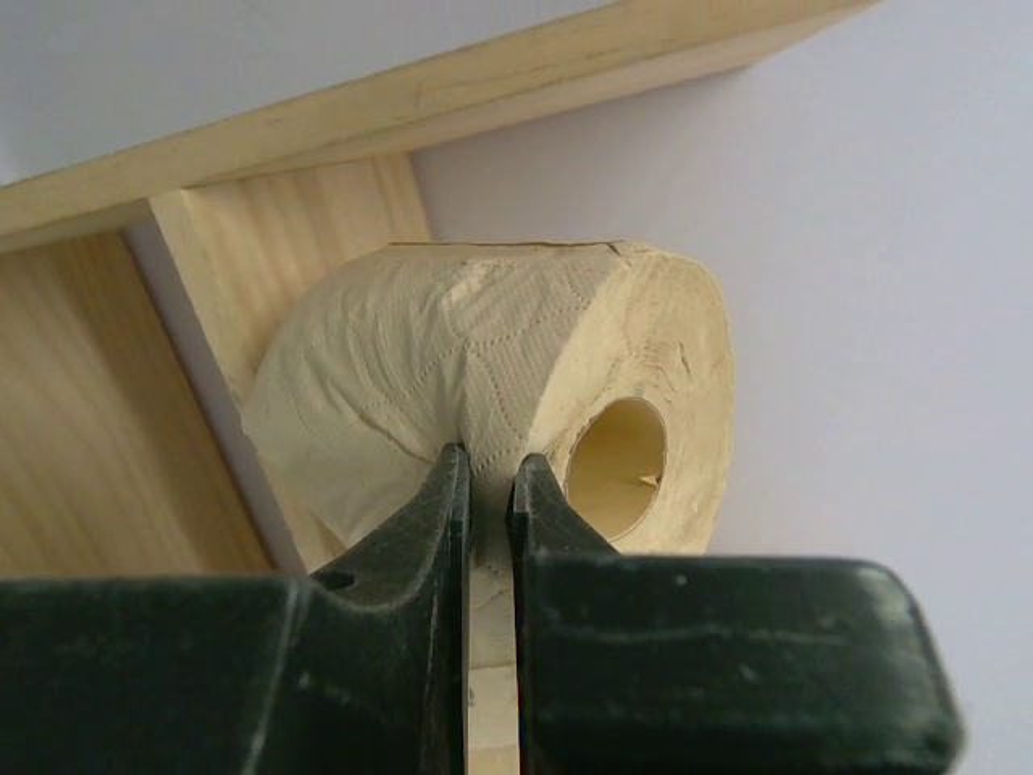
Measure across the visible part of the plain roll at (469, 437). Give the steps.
True size ≈ 12.8 cm
Endpoints: (324, 522), (718, 294)
Size in pixels = √((718 - 324)² + (522 - 294)²) = 455 px
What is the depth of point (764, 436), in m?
0.41
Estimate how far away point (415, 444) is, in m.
0.15
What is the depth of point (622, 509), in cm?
18.2
